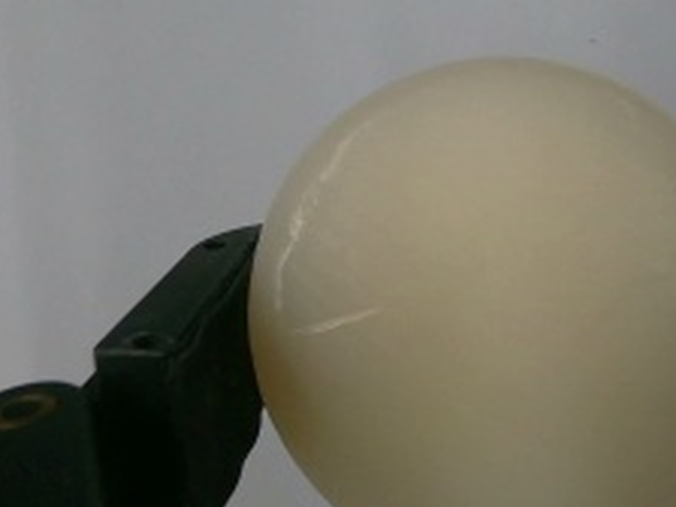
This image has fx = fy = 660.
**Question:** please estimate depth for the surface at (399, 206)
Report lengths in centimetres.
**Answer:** Its depth is about 7.1 centimetres.

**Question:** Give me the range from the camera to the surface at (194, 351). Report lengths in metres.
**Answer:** The surface at (194, 351) sits about 0.071 metres away.

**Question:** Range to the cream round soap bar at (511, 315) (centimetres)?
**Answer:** It's about 6.8 centimetres away.

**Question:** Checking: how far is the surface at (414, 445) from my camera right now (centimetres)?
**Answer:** The surface at (414, 445) sits about 7.2 centimetres away.

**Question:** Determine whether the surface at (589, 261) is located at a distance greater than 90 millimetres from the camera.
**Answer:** Nope

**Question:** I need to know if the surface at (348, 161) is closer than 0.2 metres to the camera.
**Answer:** Yep

